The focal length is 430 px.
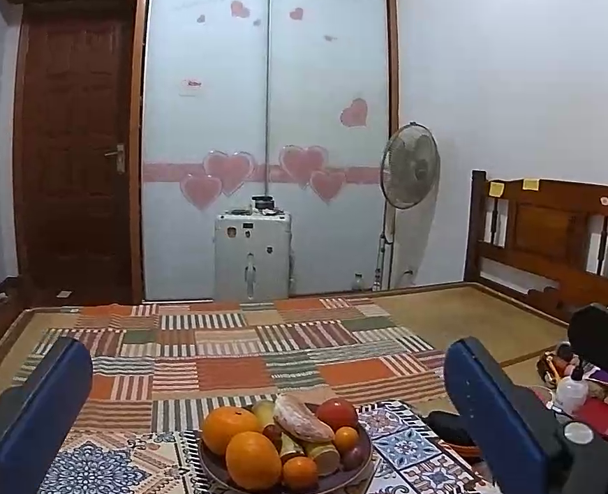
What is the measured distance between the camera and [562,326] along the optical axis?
4.397 feet

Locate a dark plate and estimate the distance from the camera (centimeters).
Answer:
(343, 481), 39.1 centimeters

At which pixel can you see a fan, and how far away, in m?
(409, 167), 2.037 m

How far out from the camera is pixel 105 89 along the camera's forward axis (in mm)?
2511

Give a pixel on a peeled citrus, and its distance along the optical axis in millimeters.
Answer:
(301, 418), 438 millimeters

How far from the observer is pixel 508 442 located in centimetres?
8.7

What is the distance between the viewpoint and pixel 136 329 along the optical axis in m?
1.260

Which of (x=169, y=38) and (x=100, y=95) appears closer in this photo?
(x=169, y=38)

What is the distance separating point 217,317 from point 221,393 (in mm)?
502

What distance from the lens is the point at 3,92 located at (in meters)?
2.264

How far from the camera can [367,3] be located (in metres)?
2.349

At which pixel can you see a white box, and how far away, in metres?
(253, 258), 2.034 metres

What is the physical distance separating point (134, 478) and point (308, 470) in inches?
7.62

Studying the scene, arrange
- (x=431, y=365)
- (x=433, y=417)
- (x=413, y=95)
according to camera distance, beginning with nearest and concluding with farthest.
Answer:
(x=433, y=417) → (x=431, y=365) → (x=413, y=95)

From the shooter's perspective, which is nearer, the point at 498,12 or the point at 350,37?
the point at 498,12

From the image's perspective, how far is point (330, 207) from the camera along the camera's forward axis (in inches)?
98.61

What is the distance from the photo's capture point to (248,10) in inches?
85.03

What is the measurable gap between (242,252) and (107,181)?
127.1 centimetres

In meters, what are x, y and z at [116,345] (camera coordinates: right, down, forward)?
(-0.537, 0.292, 1.140)

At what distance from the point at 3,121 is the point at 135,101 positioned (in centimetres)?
119.0

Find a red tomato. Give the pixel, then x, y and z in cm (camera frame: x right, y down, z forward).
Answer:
(337, 412), at (4.2, 19.5, 48.1)

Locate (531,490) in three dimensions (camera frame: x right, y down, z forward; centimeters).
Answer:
(5.1, 5.4, 7.4)
